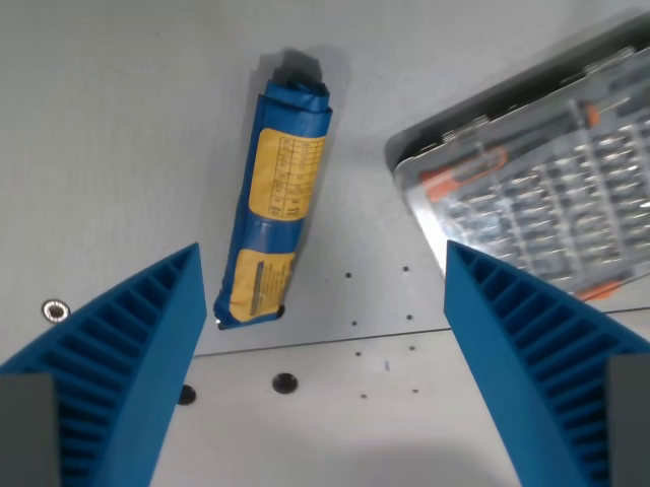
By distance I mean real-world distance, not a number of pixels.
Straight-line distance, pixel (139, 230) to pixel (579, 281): 10.5in.
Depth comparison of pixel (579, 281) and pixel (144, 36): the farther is pixel (579, 281).
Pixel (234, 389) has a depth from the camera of 16.8in.
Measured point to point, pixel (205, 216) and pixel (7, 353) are 6.7in apart.
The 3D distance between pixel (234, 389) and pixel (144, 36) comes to 9.2in.
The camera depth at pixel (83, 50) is 12.7in.
